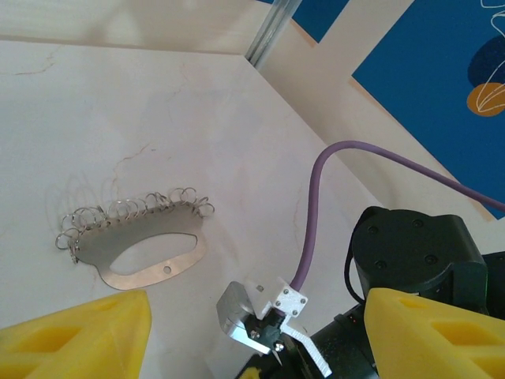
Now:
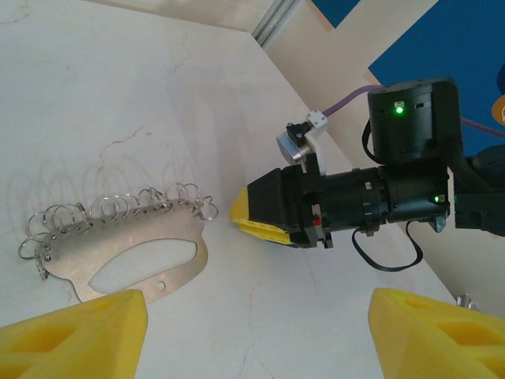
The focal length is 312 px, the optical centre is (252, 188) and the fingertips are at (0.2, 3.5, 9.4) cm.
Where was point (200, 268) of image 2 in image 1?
[200, 256]
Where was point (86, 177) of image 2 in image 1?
[103, 186]
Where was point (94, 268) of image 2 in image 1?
[113, 255]
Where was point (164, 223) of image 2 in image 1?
[169, 221]
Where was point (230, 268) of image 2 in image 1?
[227, 256]
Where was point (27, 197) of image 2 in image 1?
[59, 203]
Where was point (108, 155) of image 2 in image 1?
[120, 169]
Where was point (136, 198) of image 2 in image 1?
[144, 201]
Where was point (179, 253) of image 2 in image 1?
[182, 244]
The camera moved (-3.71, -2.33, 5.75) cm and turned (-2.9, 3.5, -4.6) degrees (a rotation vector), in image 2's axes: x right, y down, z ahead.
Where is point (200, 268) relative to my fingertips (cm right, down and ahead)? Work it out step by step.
In image 1: (200, 256)
Lens distortion: small
Corrected for the turn = (200, 256) rotated by (2.9, -3.5, 4.6) degrees = (176, 235)
Parallax in y = 235 - 268 = -33 px
Pixels from centre = 235 - 188 = 47 px
Depth = (focal length * move down - pixels from centre * move ahead) / parallax = (312 * (-2.33) - 47 * 5.75) / (-33) = (-726.96 - 270.25) / (-33) = -997.21 / (-33) = 30.2 cm
Right of the camera = (x - centre x) * depth / focal length = (200 - 252) * 30.2 / 312 = -5.0 cm
Down from the camera = (y - centre y) * depth / focal length = (268 - 188) * 30.2 / 312 = 7.7 cm
Offset = (right, down, depth) - fingertips = (-5.0, 7.7, 30.2) - (0.2, 3.5, 9.4) = (-5.2, 4.2, 20.8) cm
Between the fingers? no
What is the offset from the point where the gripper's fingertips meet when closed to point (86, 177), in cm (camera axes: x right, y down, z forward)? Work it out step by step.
In image 1: (103, 186)
Lens distortion: small
Corrected for the turn = (103, 186) rotated by (2.9, -3.5, 4.6) degrees = (80, 157)
Parallax in y = 157 - 177 = -20 px
Pixels from centre = 157 - 188 = -31 px
Depth = (focal length * move down - pixels from centre * move ahead) / parallax = (312 * (-2.33) - (-31) * 5.75) / (-20) = (-726.96 - (-178.25)) / (-20) = -548.71 / (-20) = 27.4 cm
Right of the camera ≈ -14.8 cm
Down from the camera ≈ -1.0 cm
Offset = (right, down, depth) - fingertips = (-14.8, -1.0, 27.4) - (0.2, 3.5, 9.4) = (-15.0, -4.5, 18.0) cm
Between the fingers? no
